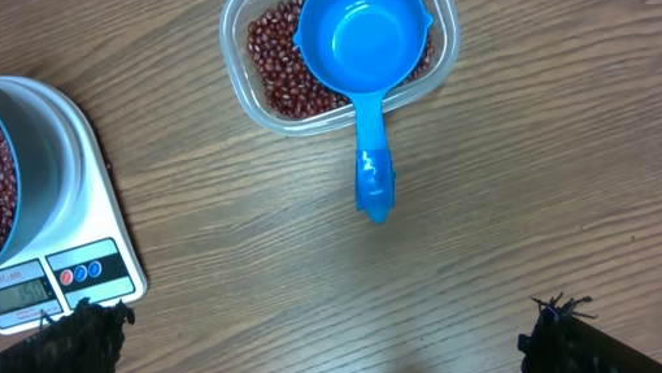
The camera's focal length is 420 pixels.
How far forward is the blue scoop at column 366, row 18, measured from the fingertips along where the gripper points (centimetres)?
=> approximately 27.0 cm
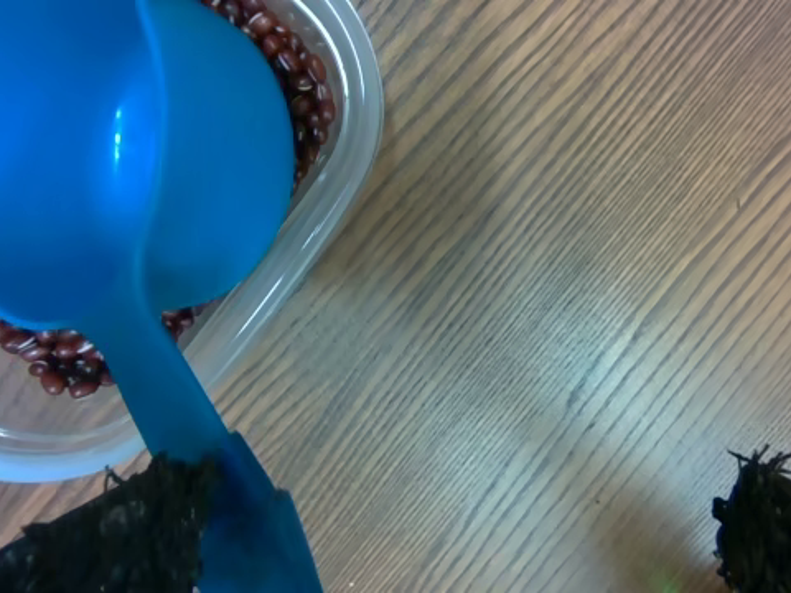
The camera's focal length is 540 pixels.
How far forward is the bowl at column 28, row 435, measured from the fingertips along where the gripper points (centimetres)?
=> approximately 4.4 cm
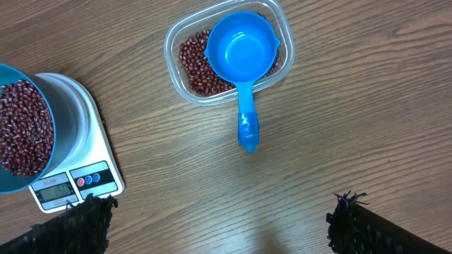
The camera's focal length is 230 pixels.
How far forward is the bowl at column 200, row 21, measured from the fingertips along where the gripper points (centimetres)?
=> approximately 25.2 cm
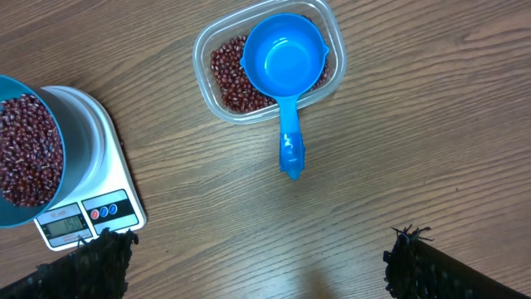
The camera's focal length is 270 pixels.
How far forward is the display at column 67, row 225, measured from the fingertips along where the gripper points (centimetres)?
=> approximately 22.6 cm
